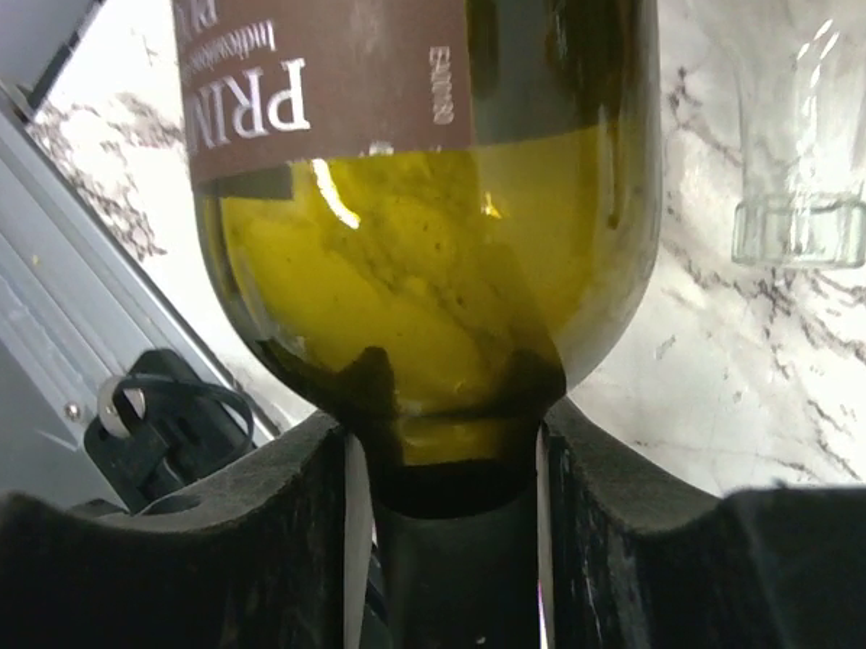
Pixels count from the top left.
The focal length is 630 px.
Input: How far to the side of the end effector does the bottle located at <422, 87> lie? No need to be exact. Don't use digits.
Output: Left by two millimetres.
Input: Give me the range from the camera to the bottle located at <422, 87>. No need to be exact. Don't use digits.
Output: Eighty-three millimetres.
